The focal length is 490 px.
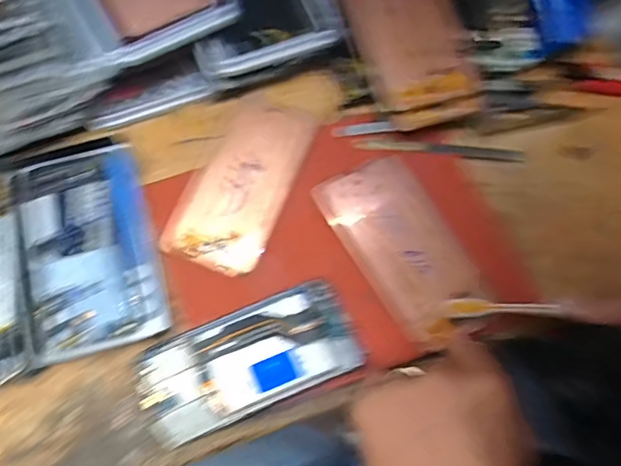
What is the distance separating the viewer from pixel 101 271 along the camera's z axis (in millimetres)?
352

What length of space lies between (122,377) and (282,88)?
0.899 ft

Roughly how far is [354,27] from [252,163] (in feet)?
0.453

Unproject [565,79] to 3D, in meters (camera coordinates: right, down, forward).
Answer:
(0.196, -0.118, 0.450)

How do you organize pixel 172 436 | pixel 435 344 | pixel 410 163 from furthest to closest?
1. pixel 410 163
2. pixel 435 344
3. pixel 172 436

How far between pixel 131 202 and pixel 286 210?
12.5cm

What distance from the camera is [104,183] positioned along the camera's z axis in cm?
38.1

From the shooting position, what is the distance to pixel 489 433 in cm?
27.0

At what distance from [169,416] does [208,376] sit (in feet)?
0.126

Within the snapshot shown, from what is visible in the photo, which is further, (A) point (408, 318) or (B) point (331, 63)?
(B) point (331, 63)

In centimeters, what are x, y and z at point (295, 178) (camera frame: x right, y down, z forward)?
(-1.5, -4.2, 40.1)

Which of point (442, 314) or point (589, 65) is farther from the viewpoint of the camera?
point (589, 65)

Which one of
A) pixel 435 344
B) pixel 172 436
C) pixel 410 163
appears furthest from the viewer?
pixel 410 163

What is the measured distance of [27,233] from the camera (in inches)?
13.93

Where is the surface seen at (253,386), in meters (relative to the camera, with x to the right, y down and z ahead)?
(-0.041, 0.108, 0.332)

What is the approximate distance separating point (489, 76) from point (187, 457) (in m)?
0.378

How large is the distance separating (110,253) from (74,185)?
7.0 cm

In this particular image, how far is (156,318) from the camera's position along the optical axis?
0.343 m

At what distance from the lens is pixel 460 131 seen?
1.397ft

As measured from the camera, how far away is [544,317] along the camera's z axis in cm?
36.7

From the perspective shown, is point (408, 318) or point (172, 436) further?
point (408, 318)

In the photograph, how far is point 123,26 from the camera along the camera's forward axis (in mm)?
359

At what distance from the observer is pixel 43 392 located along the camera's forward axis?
315mm
